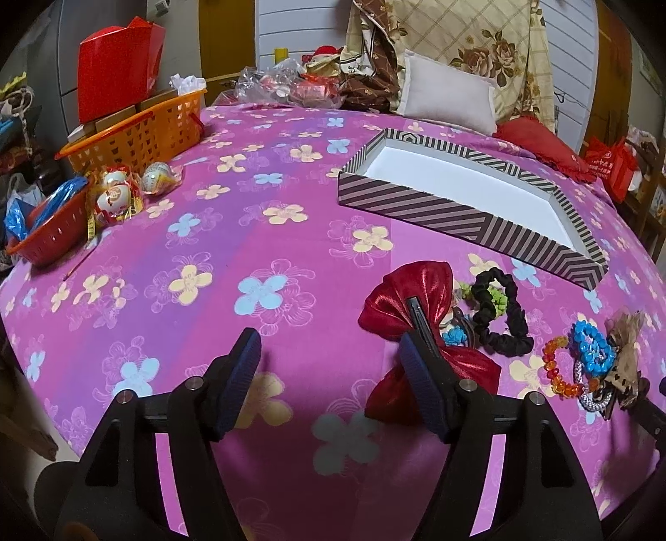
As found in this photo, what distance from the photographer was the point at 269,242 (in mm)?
216

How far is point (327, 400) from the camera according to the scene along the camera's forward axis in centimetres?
12.7

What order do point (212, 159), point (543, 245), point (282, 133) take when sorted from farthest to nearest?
point (282, 133) → point (212, 159) → point (543, 245)

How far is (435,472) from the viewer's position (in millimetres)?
94

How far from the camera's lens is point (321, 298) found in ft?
0.578

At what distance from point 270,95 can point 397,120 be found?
45.4cm

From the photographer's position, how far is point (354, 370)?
14.0 centimetres

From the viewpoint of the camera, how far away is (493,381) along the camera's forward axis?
0.383ft

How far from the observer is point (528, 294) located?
17.8cm

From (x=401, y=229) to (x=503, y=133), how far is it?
85.2cm

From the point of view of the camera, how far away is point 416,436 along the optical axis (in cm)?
11.1

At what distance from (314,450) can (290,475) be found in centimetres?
1.9

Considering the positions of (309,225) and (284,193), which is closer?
(309,225)

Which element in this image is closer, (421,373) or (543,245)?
(421,373)

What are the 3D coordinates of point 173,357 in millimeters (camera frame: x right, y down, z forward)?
(-101, 55, 137)

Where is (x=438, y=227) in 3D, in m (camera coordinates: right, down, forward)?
(0.105, -0.044, 0.229)

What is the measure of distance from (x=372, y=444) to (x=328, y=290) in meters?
0.107

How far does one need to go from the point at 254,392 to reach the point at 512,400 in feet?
0.410

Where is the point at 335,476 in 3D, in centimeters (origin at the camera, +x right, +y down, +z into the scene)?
(0.3, 10.0, 9.7)

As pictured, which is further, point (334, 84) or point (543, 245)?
point (334, 84)

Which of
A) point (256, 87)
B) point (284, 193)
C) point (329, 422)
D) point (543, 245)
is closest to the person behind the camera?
point (329, 422)

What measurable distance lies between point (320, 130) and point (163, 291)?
0.446 metres

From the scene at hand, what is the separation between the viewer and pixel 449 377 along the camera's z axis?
0.258 feet
